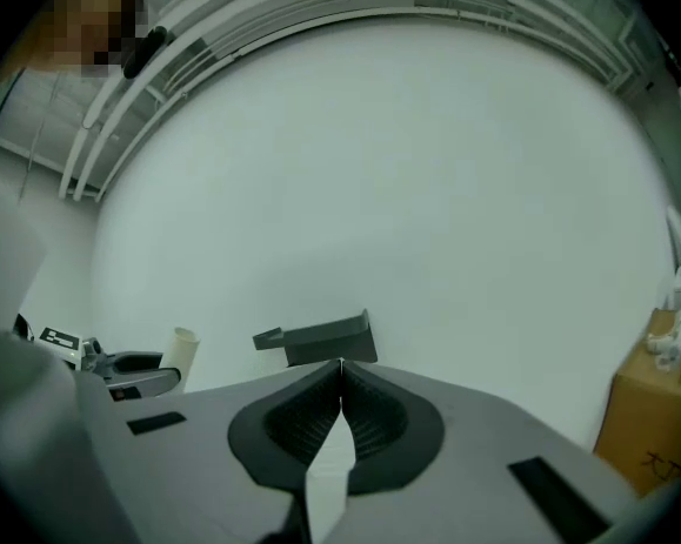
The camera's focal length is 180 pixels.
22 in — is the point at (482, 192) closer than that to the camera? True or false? True.
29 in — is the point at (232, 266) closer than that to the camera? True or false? True.
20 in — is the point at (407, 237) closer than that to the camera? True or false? True.
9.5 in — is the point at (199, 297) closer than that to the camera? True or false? False.
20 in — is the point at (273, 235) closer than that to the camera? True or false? True.
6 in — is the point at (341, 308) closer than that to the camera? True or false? False.
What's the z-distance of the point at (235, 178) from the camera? I'd say 16.3 in.
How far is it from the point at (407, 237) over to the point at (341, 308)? Around 7.0 in, point to point.
